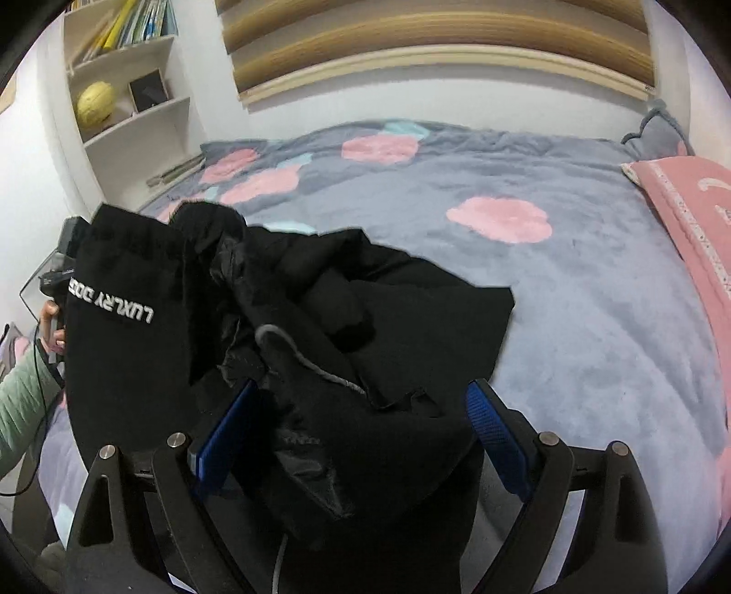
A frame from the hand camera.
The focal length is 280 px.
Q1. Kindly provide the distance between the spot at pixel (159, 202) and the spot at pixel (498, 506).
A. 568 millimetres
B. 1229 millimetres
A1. B

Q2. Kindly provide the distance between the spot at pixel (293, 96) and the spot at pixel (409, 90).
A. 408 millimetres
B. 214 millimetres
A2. A

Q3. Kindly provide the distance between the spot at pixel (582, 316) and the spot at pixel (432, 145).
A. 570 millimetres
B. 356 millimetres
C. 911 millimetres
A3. A

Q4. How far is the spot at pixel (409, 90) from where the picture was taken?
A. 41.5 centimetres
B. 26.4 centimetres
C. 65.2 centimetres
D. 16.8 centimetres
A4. C

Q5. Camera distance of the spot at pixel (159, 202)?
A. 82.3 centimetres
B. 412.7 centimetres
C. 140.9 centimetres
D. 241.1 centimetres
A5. A

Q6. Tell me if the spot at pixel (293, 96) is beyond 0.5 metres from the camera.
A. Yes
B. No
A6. A

